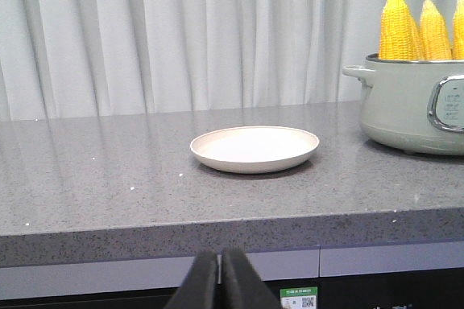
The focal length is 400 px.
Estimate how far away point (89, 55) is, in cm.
100.5
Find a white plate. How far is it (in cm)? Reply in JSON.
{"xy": [246, 149], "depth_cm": 65.5}
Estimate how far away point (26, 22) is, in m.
0.967
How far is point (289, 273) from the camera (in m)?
0.471
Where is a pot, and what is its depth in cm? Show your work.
Location: (422, 106)
Edge pixels: (410, 151), (416, 61)
Size in pixels = sqrt((416 - 410)^2 + (151 - 61)^2) = 90 px
True size ≈ 12.4 cm
Distance = focal length * true size / size in pixels = 400 * 12.4 / 90 = 55.1 cm
